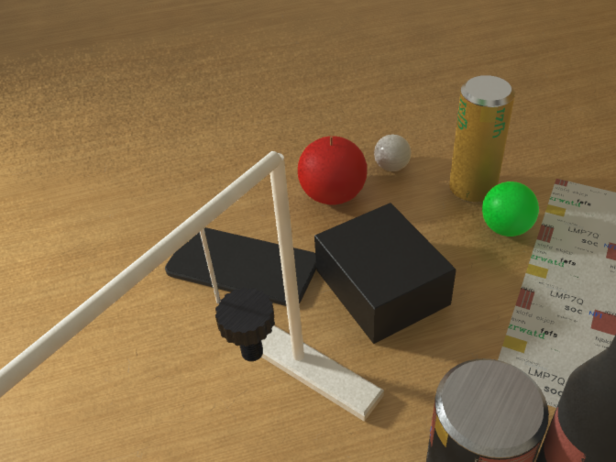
Question: Can you estimate how far the surface at 446,431 is from the surface at 413,237?
a) 23.6 cm
b) 40.5 cm
Answer: a) 23.6 cm

Question: Can you estimate how far the ball located at 392,152 is from the surface at 496,65?
a) 6.5 cm
b) 28.9 cm
c) 13.7 cm
Answer: b) 28.9 cm

Question: Can you estimate how far the surface at 576,335 is from the can located at 480,137?
a) 21.3 cm
b) 34.2 cm
Answer: a) 21.3 cm

Question: Can you estimate how far the surface at 550,395 is from the surface at 192,42?
a) 73.7 cm
b) 51.6 cm
c) 36.1 cm
Answer: a) 73.7 cm

Question: How far does the ball located at 392,152 lie from the point of view of this shot?
a) 164.9 cm
b) 75.2 cm
Answer: b) 75.2 cm

Question: Please report how much more distance separates the camera from the surface at 432,42 than from the can located at 480,137.
a) 32.0 cm
b) 54.3 cm
Answer: a) 32.0 cm

